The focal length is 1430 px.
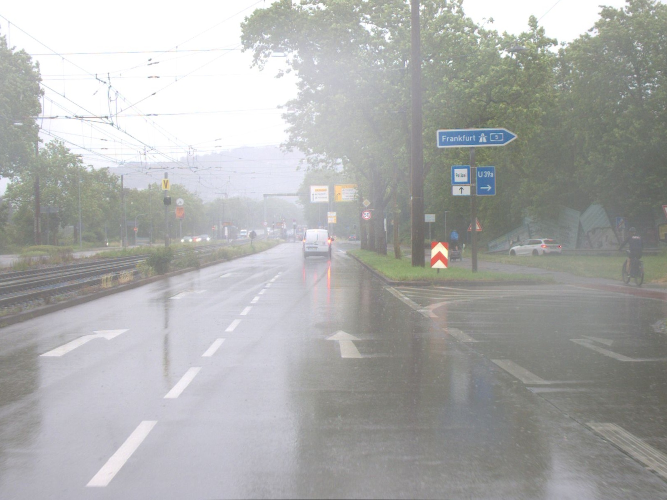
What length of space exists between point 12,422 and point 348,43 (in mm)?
47630

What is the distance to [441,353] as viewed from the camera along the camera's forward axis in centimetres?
4135

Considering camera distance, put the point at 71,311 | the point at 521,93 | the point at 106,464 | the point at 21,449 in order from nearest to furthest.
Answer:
the point at 106,464 < the point at 21,449 < the point at 71,311 < the point at 521,93

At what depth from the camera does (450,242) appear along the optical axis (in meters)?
41.5

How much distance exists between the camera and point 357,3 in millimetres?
57803

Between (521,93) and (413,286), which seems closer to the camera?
(413,286)

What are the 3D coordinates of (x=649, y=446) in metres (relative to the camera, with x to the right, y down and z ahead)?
(2.29, 1.42, 10.39)

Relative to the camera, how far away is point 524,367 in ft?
146

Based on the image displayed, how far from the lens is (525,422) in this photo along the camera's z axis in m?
44.7

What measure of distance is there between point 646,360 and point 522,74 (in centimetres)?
1573

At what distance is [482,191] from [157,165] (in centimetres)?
1278

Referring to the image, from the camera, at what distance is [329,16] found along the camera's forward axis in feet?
193

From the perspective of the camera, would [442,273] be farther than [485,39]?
No

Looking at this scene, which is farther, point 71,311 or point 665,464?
point 71,311

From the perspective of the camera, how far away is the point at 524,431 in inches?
1758

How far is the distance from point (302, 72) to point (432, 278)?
24339 millimetres

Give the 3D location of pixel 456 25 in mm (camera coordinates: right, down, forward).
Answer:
(5033, -9155, 58672)

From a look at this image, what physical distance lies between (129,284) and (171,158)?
51.6ft

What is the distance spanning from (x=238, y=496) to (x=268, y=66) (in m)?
54.9

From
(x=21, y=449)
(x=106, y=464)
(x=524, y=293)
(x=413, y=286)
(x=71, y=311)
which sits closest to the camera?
(x=106, y=464)

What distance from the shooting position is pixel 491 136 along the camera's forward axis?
44627mm

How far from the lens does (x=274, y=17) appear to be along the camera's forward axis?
196ft

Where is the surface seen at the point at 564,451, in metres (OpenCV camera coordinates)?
(7.11, 6.17, 44.09)
